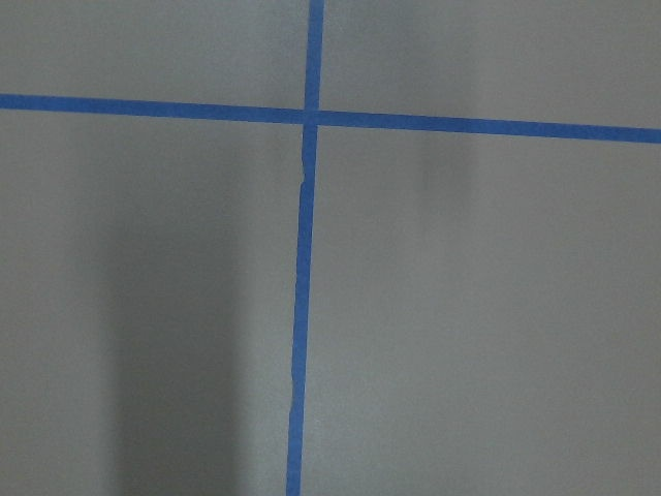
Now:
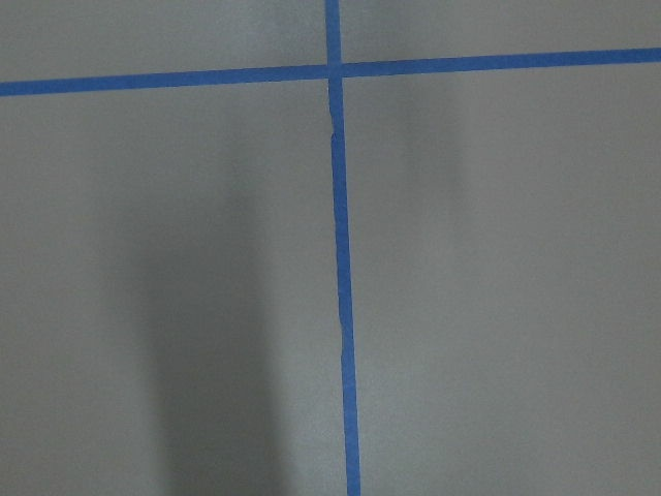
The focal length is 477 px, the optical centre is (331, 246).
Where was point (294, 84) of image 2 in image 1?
[269, 126]
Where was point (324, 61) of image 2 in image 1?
[301, 106]
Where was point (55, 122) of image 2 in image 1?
[15, 140]
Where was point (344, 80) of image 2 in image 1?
[320, 127]
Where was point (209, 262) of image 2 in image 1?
[163, 301]
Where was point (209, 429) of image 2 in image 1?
[148, 470]
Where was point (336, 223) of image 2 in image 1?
[298, 272]
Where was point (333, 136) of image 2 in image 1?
[303, 184]
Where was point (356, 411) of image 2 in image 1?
[301, 464]
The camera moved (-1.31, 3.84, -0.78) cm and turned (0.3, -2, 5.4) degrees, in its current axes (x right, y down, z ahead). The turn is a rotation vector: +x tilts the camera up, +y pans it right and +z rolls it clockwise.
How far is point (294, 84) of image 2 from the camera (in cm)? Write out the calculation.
Match in image 1: (269, 126)
Lens distortion: small
Without the rotation = (269, 126) rotated by (-0.3, 2, -5.4) degrees = (275, 135)
Parallax in y = 135 - 84 = 51 px
Pixels from centre = 135 - 246 = -111 px
Depth = (focal length * move down - pixels from centre * move ahead) / parallax = (477 * 3.84 - (-111) * (-0.78)) / 51 = (1831.68 - 86.58) / 51 = 1745.1 / 51 = 34.2 cm
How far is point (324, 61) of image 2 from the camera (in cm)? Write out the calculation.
Match in image 1: (301, 106)
Lens distortion: small
Without the rotation = (301, 106) rotated by (-0.3, 2, -5.4) degrees = (305, 112)
Parallax in y = 112 - 61 = 51 px
Pixels from centre = 112 - 246 = -134 px
Depth = (focal length * move down - pixels from centre * move ahead) / parallax = (477 * 3.84 - (-134) * (-0.78)) / 51 = (1831.68 - 104.52) / 51 = 1727.16 / 51 = 33.9 cm
